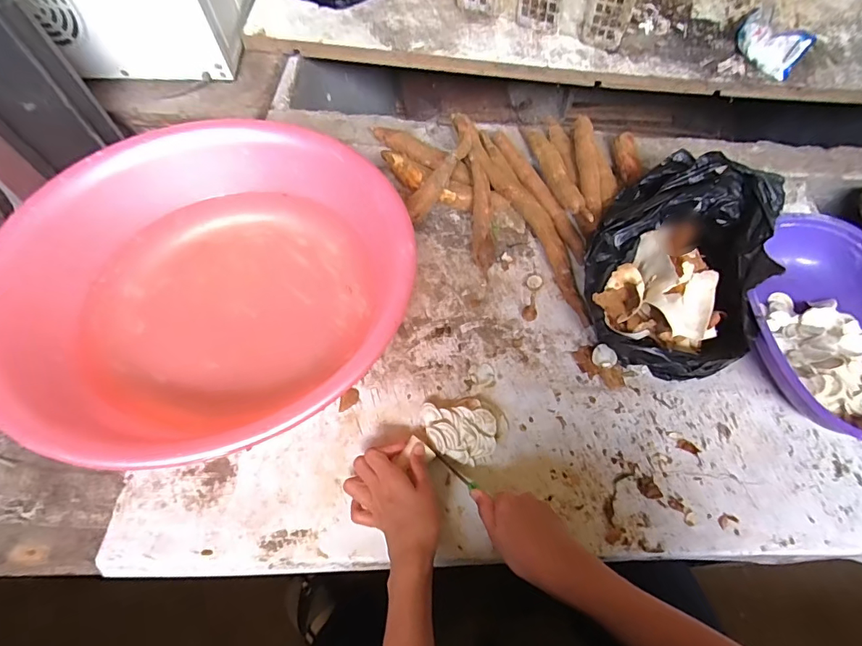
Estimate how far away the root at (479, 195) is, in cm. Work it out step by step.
Edge pixels: (462, 115), (486, 276)
Physical size ≈ 23.4 cm
Size in the image = sqrt((486 - 462)^2 + (276 - 115)^2) = 163 px
Focal length ≈ 460 px
Depth = focal length * physical size / size in the image = 460 * 23.4 / 163 = 66.0 cm
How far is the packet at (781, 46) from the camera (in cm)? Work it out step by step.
Edge pixels: (738, 26), (801, 58)
Physical size ≈ 12.2 cm
Size in the image = sqrt((801 - 738)^2 + (58 - 26)^2) = 71 px
Depth = focal length * physical size / size in the image = 460 * 12.2 / 71 = 79.0 cm
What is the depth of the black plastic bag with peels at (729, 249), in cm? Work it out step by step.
Edge pixels: (684, 149), (684, 380)
Physical size ≈ 28.9 cm
Size in the image = 380 - 149 = 231 px
Depth = focal length * physical size / size in the image = 460 * 28.9 / 231 = 57.5 cm
